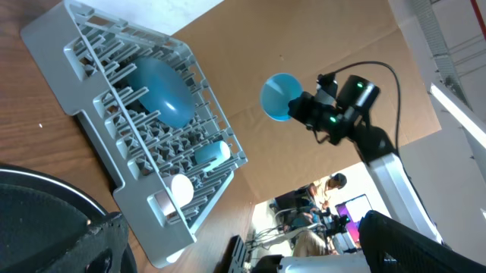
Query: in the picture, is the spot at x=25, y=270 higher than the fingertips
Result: no
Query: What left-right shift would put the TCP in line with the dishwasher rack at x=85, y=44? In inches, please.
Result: left 9.9
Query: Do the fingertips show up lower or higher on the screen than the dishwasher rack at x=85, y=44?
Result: lower
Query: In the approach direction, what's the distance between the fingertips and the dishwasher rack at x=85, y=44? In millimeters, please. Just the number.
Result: 340
